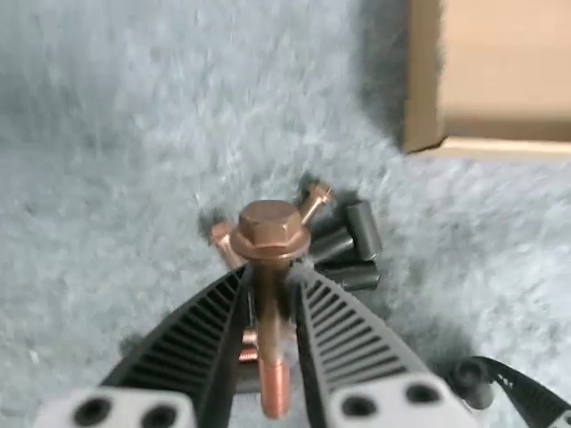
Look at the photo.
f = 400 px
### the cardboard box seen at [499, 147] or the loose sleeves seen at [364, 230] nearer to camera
Looks like the cardboard box.

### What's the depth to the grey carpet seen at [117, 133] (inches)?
Estimated at 9.4 in.

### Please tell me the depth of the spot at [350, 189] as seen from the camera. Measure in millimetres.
The depth is 252 mm.

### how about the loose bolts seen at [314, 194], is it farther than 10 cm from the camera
yes

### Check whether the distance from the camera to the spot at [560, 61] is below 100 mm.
no

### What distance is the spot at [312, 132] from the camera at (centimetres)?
Maybe 24.8 cm.

